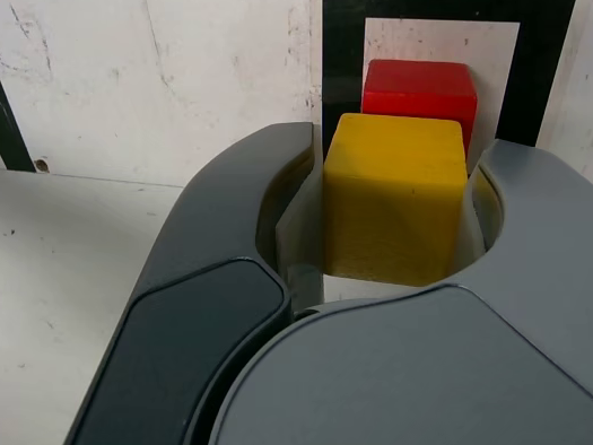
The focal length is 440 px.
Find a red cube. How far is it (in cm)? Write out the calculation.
Location: (426, 89)
Opposite edges: (365, 85), (474, 110)
Size in the image = sqrt((474 - 365)^2 + (110 - 85)^2) = 112 px
Physical size: about 4.0 cm
Depth = focal length * physical size / size in the image = 440 * 4.0 / 112 = 15.7 cm
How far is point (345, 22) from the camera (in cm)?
18.5
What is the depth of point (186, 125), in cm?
22.5
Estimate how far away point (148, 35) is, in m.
0.203
